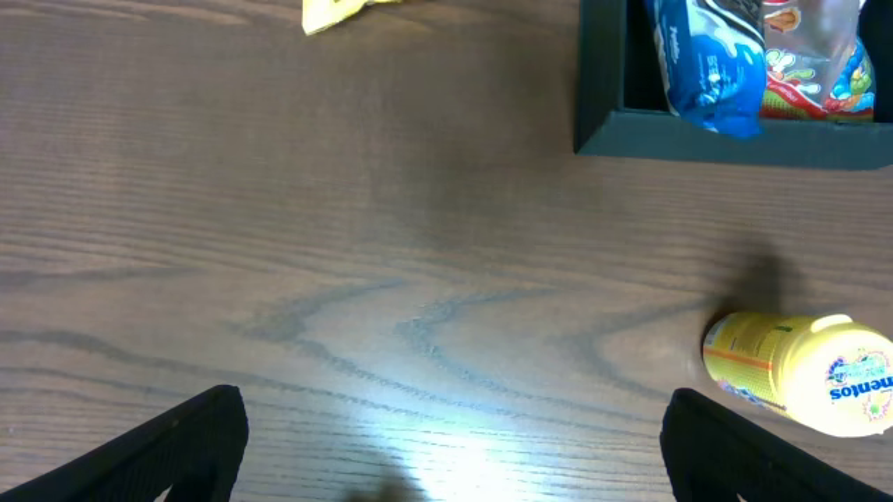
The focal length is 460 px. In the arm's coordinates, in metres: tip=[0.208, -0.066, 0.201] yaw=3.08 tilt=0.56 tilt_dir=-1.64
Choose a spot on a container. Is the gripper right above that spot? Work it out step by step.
Container: at (804, 364)
Spot straight below the gripper: (447, 333)
Gap right in the picture ≈ 0.171 m
Gap up in the picture ≈ -0.007 m
Picture right, in the arm's axes = (cos(yaw), sin(yaw)) = (cos(3.08), sin(3.08)) = (-0.998, 0.062)
Picture up, in the arm's axes = (-sin(yaw), cos(yaw)) = (-0.062, -0.998)
Move = gap right · picture right + gap up · picture up = 0.171 · (-0.998, 0.062) + (-0.007) · (-0.062, -0.998) = (-0.170, 0.018) m
Target = tip + move = (0.208, -0.066) + (-0.170, 0.018) = (0.038, -0.048) m
Distance to move = √((-0.170)² + 0.018²) = 0.171 m
Lined up (within 0.02 m)? 0.171 ≥ 0.02, so no
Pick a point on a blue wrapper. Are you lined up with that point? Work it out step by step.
Blue wrapper: at (708, 29)
Spot straight below the gripper: (447, 333)
Gap right in the picture ≈ 0.124 m
Gap up in the picture ≈ 0.152 m
Picture right, in the arm's axes = (cos(yaw), sin(yaw)) = (cos(3.08), sin(3.08)) = (-0.998, 0.062)
Picture up, in the arm's axes = (-sin(yaw), cos(yaw)) = (-0.062, -0.998)
Move = gap right · picture right + gap up · picture up = 0.124 · (-0.998, 0.062) + 0.152 · (-0.062, -0.998) = (-0.133, -0.144) m
Target = tip + move = (0.208, -0.066) + (-0.133, -0.144) = (0.075, -0.210) m
Distance to move = √((-0.133)² + (-0.144)²) = 0.196 m
Lined up (within 0.02 m)? 0.196 ≥ 0.02, so no
